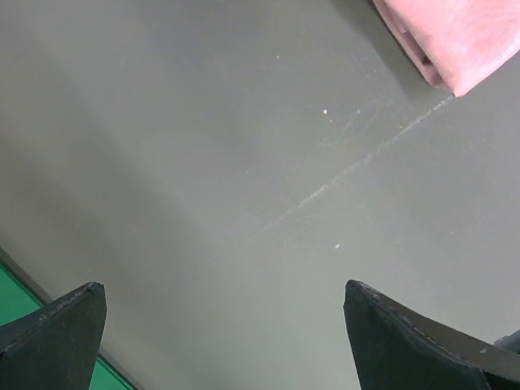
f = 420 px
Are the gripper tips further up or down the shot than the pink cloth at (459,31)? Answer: down
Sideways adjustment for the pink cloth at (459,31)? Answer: right 4.7 inches
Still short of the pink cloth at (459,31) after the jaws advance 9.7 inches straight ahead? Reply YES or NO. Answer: NO
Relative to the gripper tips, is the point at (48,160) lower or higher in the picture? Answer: higher
